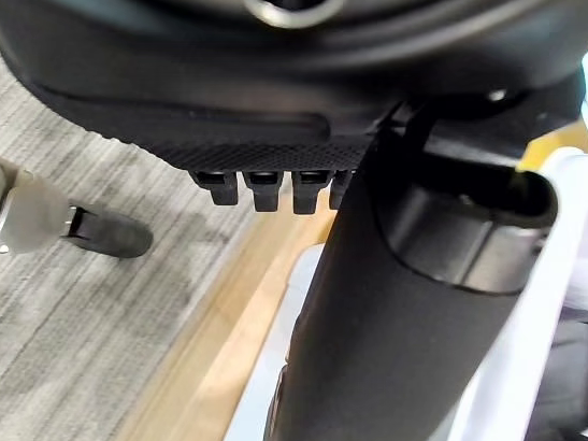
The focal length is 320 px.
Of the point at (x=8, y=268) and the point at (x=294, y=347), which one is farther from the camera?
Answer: The point at (x=8, y=268).
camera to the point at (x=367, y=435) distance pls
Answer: 0.069 metres.
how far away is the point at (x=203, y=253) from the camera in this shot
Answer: 0.556 metres.
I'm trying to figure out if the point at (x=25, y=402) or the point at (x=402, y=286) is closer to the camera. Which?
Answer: The point at (x=402, y=286).
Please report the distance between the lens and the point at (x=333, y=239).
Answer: 0.065 metres.
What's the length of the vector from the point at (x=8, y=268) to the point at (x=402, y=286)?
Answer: 0.569 metres.
